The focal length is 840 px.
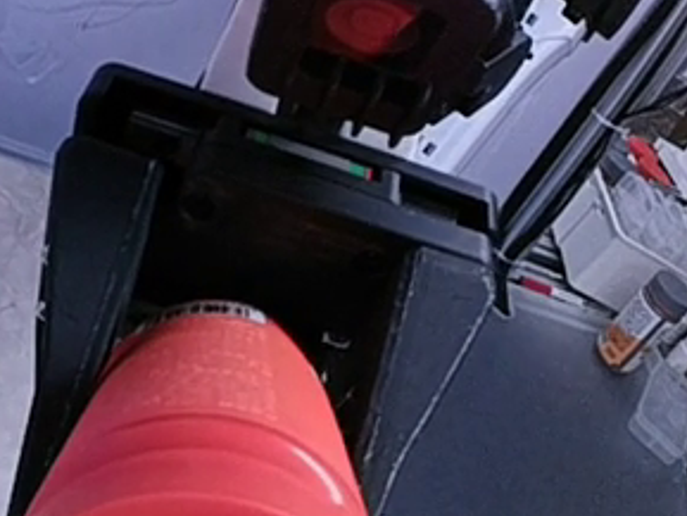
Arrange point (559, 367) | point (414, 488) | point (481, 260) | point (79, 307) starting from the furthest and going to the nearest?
point (559, 367)
point (414, 488)
point (481, 260)
point (79, 307)

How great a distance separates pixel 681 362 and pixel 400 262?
2.734 feet

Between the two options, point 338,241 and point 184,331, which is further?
point 338,241

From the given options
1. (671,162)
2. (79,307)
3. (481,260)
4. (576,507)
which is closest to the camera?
(79,307)

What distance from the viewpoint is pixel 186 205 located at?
173 millimetres

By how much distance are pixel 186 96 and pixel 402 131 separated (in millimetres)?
55

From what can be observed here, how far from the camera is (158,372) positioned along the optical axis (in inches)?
5.05

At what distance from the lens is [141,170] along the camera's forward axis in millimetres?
163

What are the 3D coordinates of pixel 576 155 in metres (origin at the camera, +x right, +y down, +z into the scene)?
(0.222, -0.093, 0.775)

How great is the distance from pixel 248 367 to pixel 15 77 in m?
0.636

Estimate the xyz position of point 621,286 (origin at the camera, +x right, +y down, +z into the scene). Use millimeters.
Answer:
(307, 34, 895)

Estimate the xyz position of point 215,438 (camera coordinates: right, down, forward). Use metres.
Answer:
(-0.015, 0.022, 0.099)

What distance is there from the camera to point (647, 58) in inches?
27.80

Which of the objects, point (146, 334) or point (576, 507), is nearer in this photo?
point (146, 334)

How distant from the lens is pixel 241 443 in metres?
0.100

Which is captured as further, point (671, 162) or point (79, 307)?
point (671, 162)

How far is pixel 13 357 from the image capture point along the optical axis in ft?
1.689

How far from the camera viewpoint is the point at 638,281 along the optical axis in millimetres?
885

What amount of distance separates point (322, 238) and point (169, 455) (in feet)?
0.294

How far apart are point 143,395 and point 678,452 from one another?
797 mm

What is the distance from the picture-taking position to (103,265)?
6.09 inches

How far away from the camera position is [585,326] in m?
0.887
